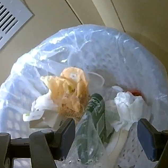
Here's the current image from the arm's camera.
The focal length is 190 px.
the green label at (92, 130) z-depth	23 cm
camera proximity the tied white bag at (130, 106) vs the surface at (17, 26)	The tied white bag at (130, 106)
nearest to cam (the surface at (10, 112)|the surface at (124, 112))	The surface at (124, 112)
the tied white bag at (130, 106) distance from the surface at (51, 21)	21 cm
